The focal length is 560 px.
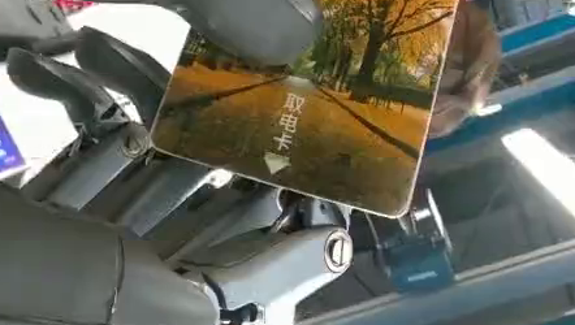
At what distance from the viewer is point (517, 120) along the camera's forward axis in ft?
12.452

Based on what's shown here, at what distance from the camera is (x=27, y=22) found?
4.165 feet

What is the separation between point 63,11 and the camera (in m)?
1.339

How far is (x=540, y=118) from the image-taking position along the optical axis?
3.764 meters

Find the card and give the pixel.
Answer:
(329, 24)

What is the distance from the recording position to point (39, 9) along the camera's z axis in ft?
4.253

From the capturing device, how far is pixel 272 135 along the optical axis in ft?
0.397

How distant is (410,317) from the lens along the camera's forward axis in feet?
8.058

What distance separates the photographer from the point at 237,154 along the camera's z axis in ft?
0.401
